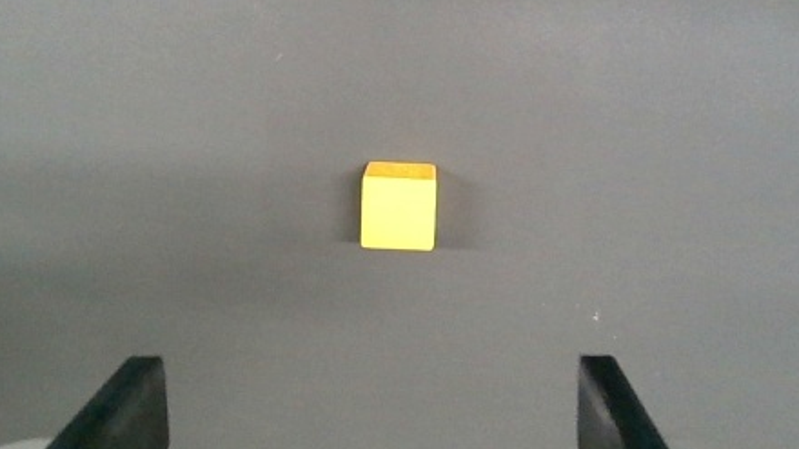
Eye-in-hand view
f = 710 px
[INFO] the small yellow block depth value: 47.5 centimeters.
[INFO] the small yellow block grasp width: 4.9 centimeters.
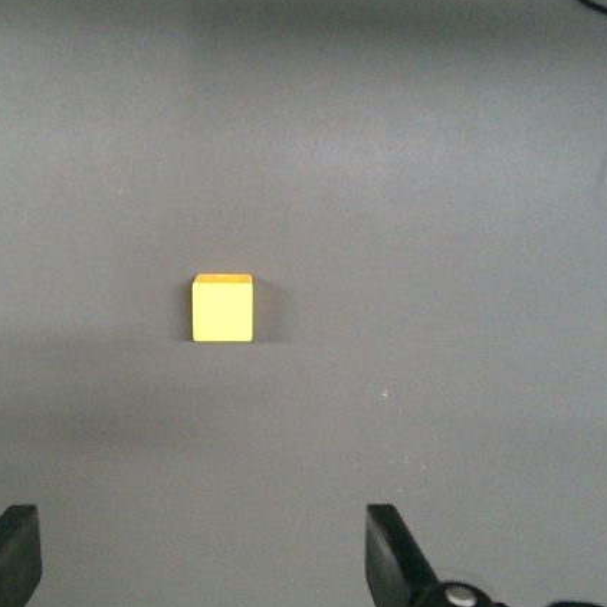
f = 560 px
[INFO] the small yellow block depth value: 46.5 centimeters.
